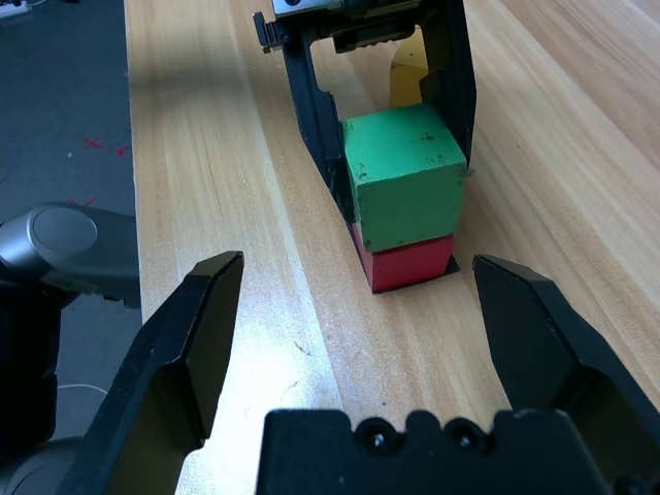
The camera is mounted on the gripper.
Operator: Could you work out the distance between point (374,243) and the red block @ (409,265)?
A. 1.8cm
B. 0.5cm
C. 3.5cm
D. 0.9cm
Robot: C.
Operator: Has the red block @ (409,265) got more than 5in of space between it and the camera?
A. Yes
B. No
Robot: A.
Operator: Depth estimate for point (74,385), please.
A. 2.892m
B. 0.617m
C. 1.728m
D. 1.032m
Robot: D.
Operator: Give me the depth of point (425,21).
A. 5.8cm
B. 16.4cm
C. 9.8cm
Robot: B.
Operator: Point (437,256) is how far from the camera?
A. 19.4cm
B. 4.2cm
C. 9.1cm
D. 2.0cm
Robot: A.
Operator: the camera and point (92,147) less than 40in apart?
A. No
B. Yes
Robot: A.
